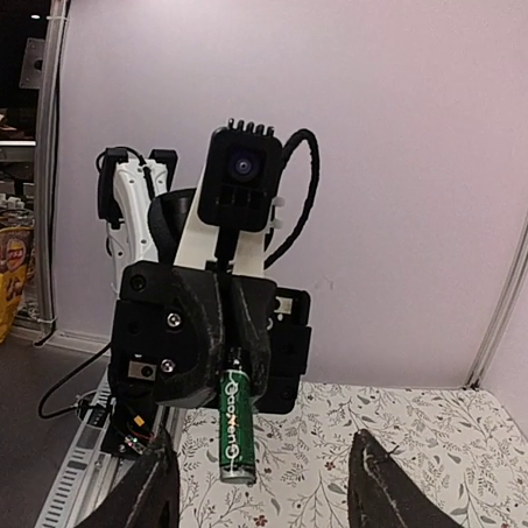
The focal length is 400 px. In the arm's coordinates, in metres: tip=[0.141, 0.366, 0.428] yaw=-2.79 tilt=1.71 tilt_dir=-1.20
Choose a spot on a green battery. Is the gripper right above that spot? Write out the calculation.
Green battery: pixel (234, 423)
Where the gripper would land: (257, 467)
Offset right in the picture ≈ -0.007 m
Offset up in the picture ≈ 0.012 m
Picture right, in the arm's axes = (cos(yaw), sin(yaw)) = (cos(-2.79), sin(-2.79)) = (-0.939, -0.344)
Picture up, in the arm's axes = (-sin(yaw), cos(yaw)) = (0.344, -0.939)
Move = offset right × picture right + offset up × picture up = -0.007 × (-0.939, -0.344) + 0.012 × (0.344, -0.939) = (0.011, -0.009) m
New position = tip + move = (0.141, 0.366) + (0.011, -0.009) = (0.152, 0.357) m
Length of the move = √(0.011² + (-0.009)²) = 0.014 m
Lined up (within 0.02 m)? 0.014 < 0.02, so yes
